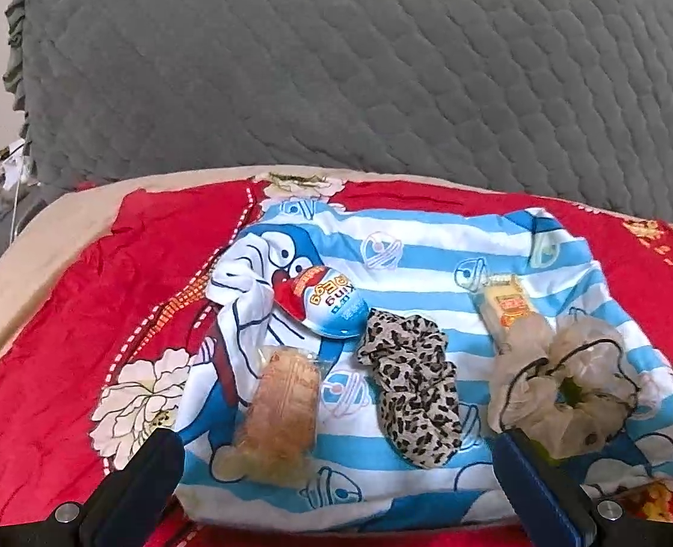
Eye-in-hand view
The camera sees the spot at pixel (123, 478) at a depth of 6.9 cm.
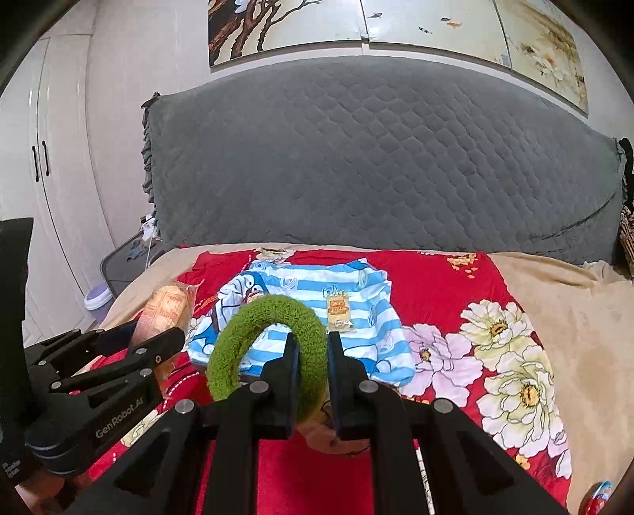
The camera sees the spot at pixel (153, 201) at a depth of 71.9 cm.
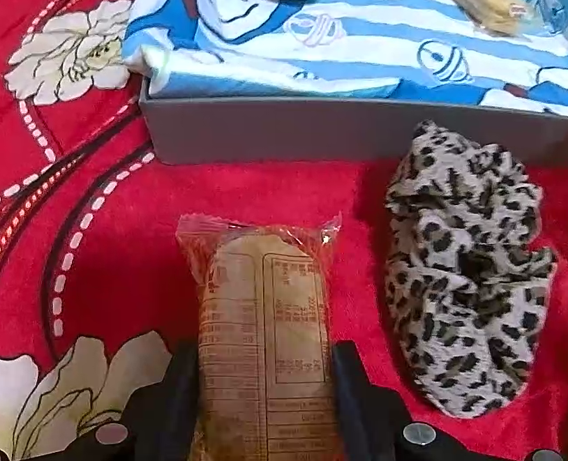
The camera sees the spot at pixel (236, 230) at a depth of 12.4 cm.
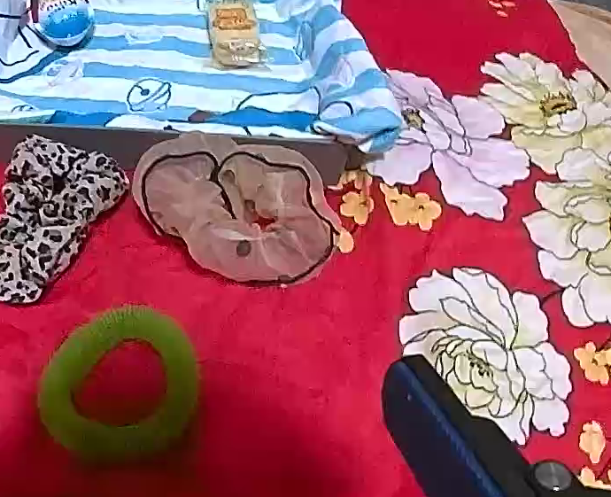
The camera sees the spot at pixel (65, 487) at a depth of 20.9 cm.
